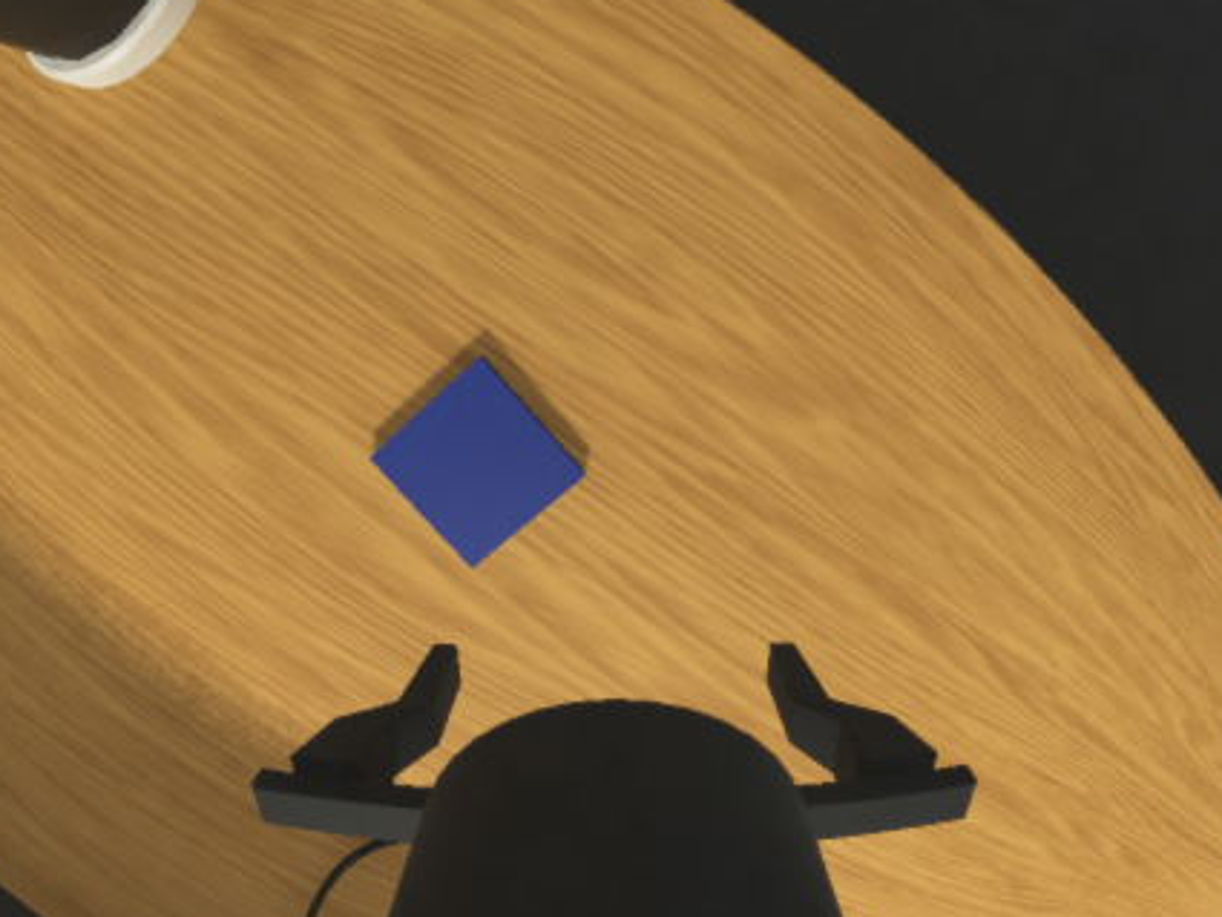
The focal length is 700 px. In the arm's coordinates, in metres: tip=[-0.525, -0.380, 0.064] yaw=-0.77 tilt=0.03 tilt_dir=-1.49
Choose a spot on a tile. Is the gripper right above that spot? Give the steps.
Tile: at (478, 464)
Spot straight below the gripper: (605, 519)
Offset right in the picture ≈ -0.044 m
Offset up in the picture ≈ 0.023 m
Picture right, in the arm's axes = (cos(yaw), sin(yaw)) = (cos(-0.77), sin(-0.77)) = (0.718, -0.696)
Picture up, in the arm's axes = (-sin(yaw), cos(yaw)) = (0.696, 0.718)
Move = offset right · picture right + offset up · picture up = -0.044 · (0.718, -0.696) + 0.023 · (0.696, 0.718) = (-0.016, 0.047) m
Goal = tip + move = (-0.525, -0.380) + (-0.016, 0.047) = (-0.541, -0.333) m
Length of the move = √((-0.016)² + 0.047²) = 0.050 m
Lined up (within 0.02 m)? 0.050 ≥ 0.02, so no
